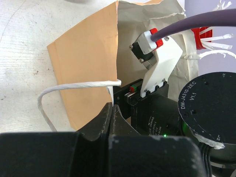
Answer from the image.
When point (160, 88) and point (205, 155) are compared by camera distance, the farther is point (160, 88).
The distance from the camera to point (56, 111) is 35.2 centimeters.
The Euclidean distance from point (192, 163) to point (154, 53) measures 14.1 centimeters.
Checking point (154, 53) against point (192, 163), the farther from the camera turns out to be point (154, 53).
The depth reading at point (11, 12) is 28.3 centimeters.
